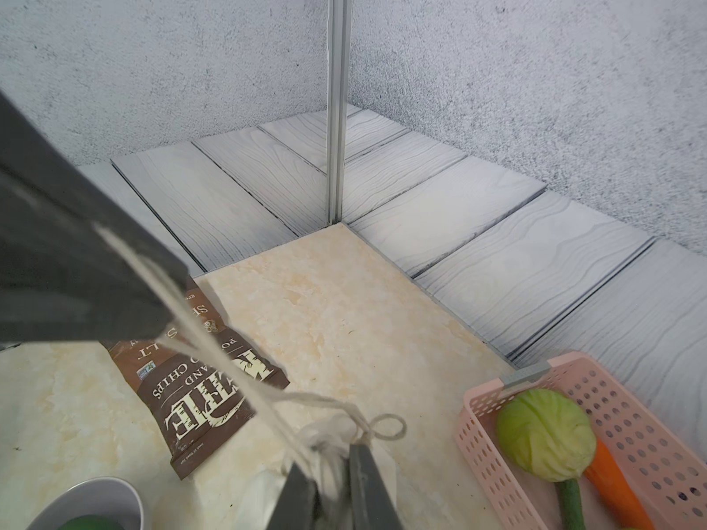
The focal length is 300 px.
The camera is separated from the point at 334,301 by 54.7 cm.
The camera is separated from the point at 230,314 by 50.0 cm.
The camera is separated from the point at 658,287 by 40.1 cm.
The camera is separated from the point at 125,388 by 39.2 cm.
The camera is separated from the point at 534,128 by 58.4 cm.
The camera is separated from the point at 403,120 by 91.1 cm.
